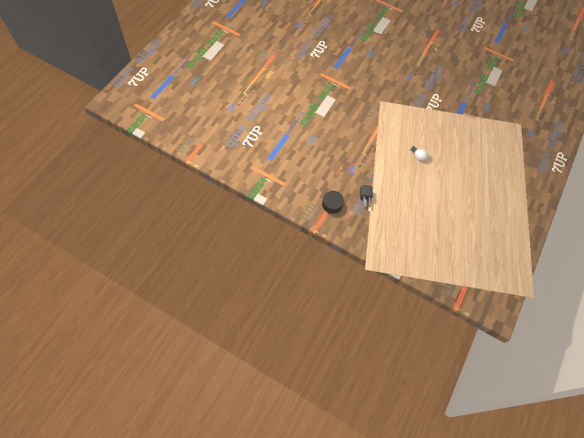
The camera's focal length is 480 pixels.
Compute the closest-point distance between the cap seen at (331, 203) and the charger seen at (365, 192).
about 42 millimetres
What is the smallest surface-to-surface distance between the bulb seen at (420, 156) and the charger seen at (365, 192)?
about 149 millimetres
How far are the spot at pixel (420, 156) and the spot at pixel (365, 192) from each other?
about 176 millimetres
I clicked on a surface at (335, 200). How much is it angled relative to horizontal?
about 0 degrees
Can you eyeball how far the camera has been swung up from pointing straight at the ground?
about 26 degrees
